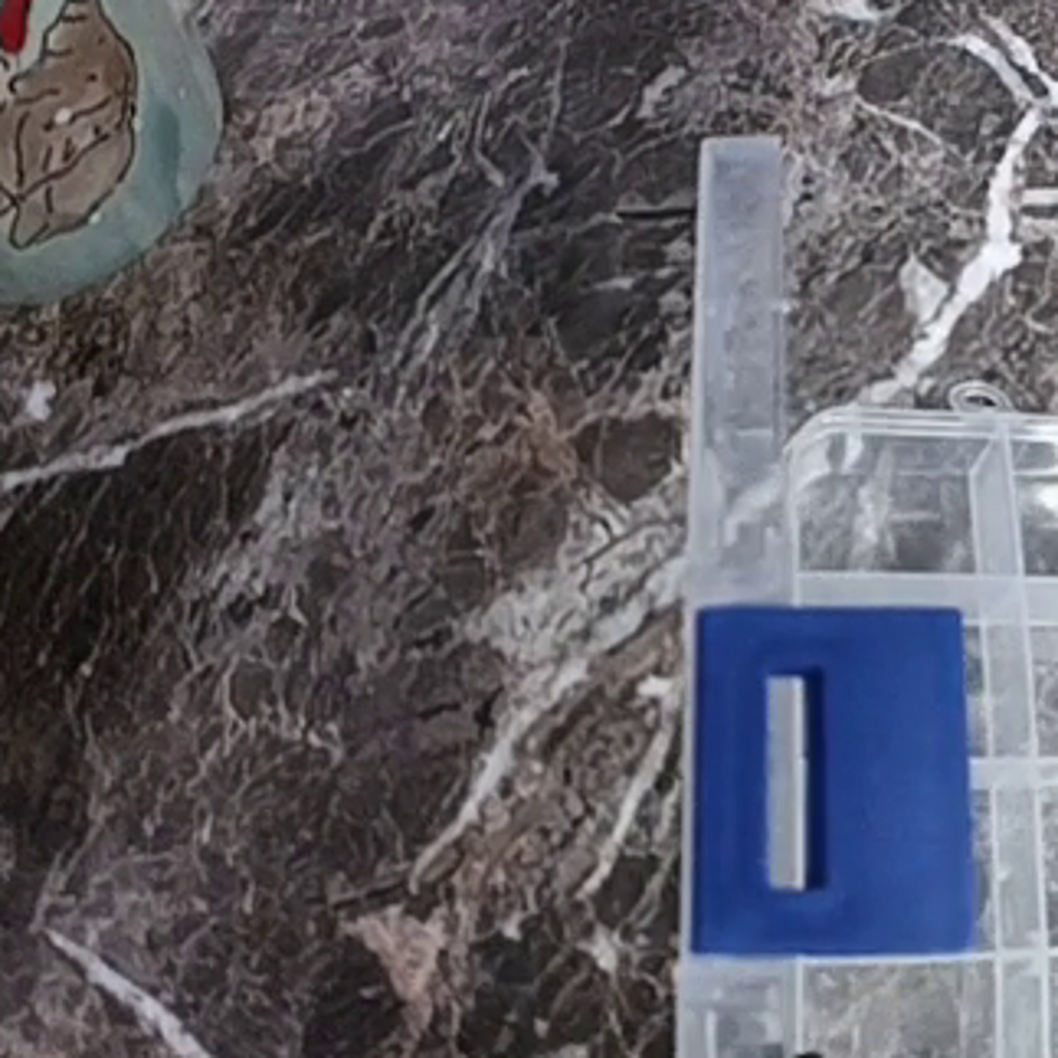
### Someone directly behind the camera, looking where it looks, wants to face the blue latch. Should they turn right or left?
Right.

### Pushed sideways the short way to the frame's border, which border does the blue latch hit, left or right?
Right.

